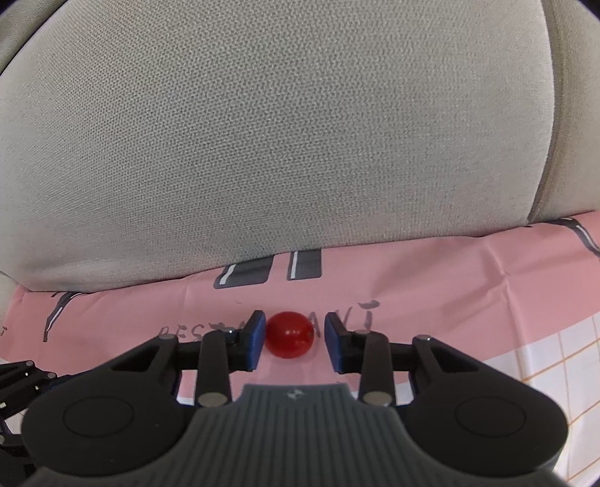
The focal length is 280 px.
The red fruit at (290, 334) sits 15.8 centimeters from the camera.
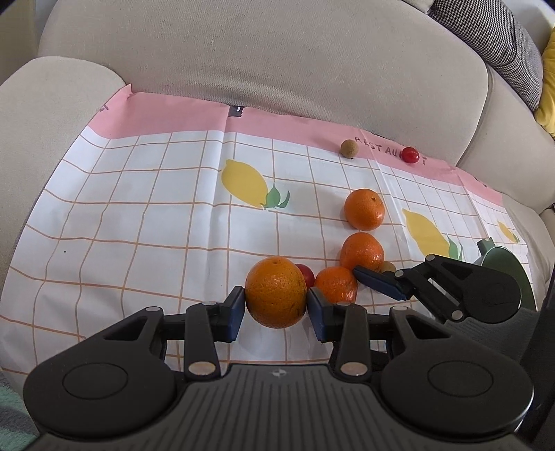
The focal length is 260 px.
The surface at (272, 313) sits 13.3 centimeters from the camera.
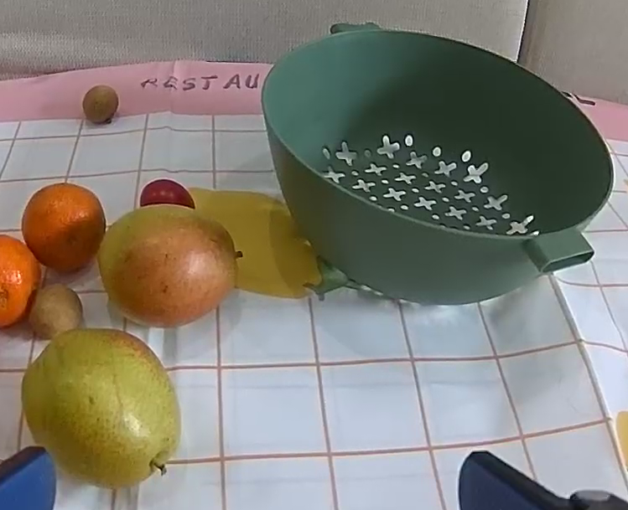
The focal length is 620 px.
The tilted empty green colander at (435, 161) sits 43.0 centimeters from the camera.
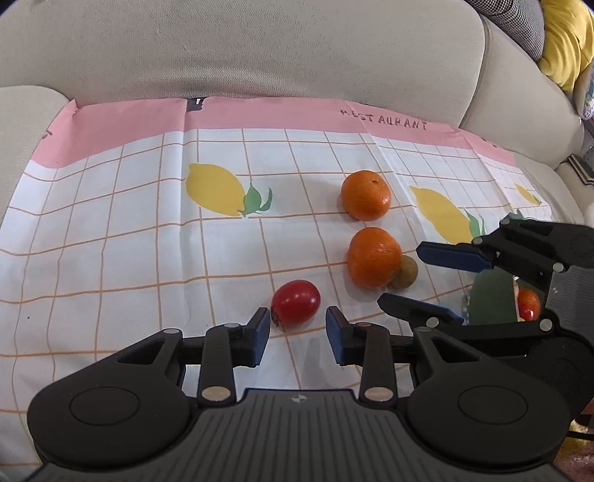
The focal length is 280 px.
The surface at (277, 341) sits 18.5 centimeters from the camera.
